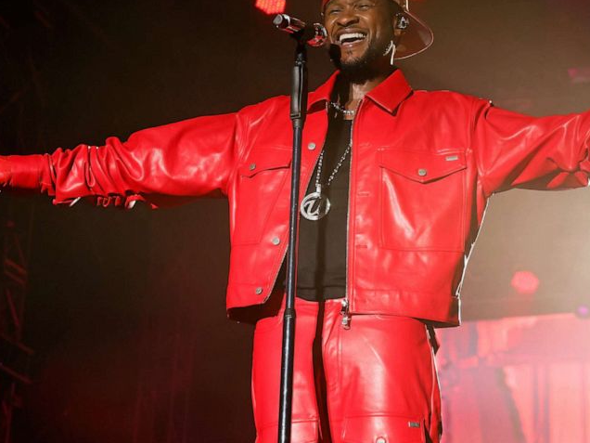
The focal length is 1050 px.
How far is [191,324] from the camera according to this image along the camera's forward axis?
8817 mm

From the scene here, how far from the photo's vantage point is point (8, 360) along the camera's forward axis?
6.91 meters

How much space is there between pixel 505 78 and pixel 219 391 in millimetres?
3439

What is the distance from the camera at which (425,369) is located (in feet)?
10.2

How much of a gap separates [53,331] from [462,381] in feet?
10.8

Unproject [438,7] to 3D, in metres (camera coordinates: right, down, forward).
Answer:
(1.05, -1.57, 7.67)

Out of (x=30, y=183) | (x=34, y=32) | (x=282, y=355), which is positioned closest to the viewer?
(x=282, y=355)

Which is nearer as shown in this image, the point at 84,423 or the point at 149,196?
the point at 149,196

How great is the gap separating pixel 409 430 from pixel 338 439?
0.22 metres

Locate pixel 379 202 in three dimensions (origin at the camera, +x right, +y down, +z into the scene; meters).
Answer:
(0.26, -0.06, 3.26)

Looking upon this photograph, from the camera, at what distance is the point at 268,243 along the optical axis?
3299 millimetres

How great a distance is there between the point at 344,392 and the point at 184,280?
19.3 feet

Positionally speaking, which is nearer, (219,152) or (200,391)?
(219,152)

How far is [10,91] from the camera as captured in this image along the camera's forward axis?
719 centimetres

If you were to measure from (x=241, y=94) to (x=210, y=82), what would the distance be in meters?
0.27

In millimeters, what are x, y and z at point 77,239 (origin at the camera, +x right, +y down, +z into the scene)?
(-1645, 133, 8046)

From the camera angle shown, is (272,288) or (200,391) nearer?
(272,288)

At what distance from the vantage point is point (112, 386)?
8111 mm

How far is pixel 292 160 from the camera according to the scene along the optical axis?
3000 millimetres

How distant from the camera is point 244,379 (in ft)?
28.8

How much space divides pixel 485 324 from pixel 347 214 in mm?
5797

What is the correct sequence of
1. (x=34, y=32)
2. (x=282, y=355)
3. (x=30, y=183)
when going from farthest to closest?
(x=34, y=32) > (x=30, y=183) > (x=282, y=355)

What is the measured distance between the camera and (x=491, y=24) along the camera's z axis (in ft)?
25.7
